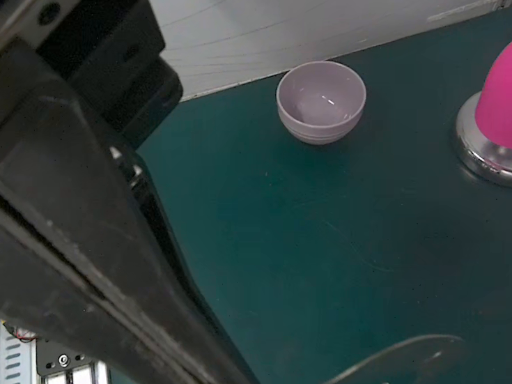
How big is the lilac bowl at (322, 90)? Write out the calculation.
Physical size: about 12.3 cm
Opposite edges: (276, 102), (364, 102)
Size in the image = 364 - 276 = 88 px
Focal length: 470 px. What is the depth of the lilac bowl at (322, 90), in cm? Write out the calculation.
Depth = focal length * physical size / size in the image = 470 * 12.3 / 88 = 65.7 cm
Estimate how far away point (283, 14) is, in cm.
73.0
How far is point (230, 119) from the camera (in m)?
0.728
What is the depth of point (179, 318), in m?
0.111
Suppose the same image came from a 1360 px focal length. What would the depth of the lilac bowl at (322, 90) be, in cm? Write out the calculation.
Depth = focal length * physical size / size in the image = 1360 * 12.3 / 88 = 190.1 cm
